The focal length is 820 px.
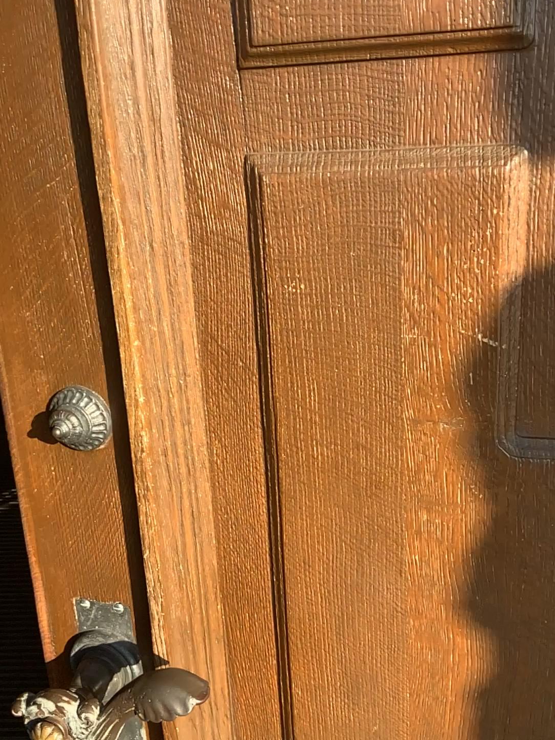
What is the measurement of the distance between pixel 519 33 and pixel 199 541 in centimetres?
49

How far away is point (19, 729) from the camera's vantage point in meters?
2.12

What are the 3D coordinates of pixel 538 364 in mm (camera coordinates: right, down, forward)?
(194, -4, 601)

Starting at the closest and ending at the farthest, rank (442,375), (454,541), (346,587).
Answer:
1. (442,375)
2. (454,541)
3. (346,587)

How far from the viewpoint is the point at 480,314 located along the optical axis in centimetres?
60

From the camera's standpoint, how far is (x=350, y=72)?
22.9 inches

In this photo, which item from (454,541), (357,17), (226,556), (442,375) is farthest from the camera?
(226,556)

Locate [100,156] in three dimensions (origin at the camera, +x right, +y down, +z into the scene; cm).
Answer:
(-13, -16, 63)

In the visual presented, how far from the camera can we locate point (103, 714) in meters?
0.73

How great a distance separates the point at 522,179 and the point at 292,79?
18 centimetres

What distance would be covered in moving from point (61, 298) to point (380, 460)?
0.30m

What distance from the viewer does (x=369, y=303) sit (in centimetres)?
62

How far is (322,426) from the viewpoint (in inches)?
25.9

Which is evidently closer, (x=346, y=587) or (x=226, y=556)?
(x=346, y=587)

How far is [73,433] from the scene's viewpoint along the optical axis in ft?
2.41

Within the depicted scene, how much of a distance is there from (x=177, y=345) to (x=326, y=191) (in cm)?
18

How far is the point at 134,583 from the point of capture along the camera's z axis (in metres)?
0.76

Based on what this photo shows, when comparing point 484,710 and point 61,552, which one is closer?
point 484,710

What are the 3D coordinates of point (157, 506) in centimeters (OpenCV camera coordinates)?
(-10, 12, 72)

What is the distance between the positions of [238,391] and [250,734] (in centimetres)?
36

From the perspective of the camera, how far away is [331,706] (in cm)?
74

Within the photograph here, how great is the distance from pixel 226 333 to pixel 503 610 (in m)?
0.32

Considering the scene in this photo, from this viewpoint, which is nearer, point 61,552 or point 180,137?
point 180,137
